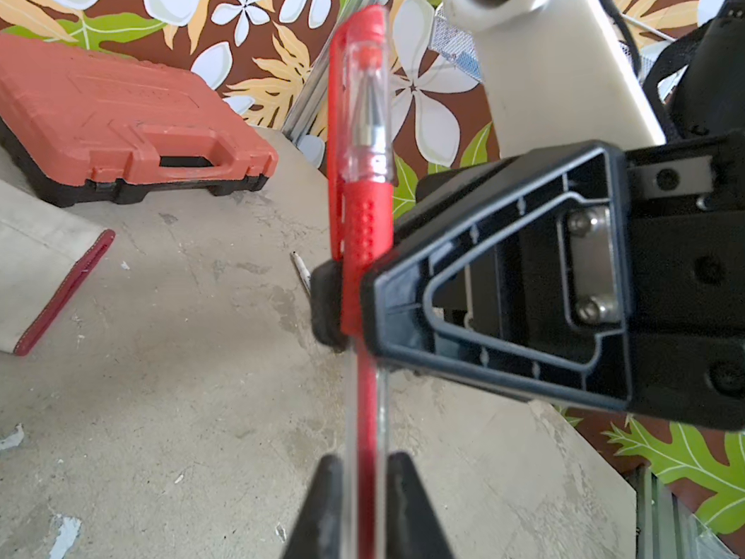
Prompt: how should the end effector move to reach the red pen at x=360, y=56, relative to itself
(in inches) Roughly is fine.
Response: left 0 inches; up 3 inches; forward 1 inch

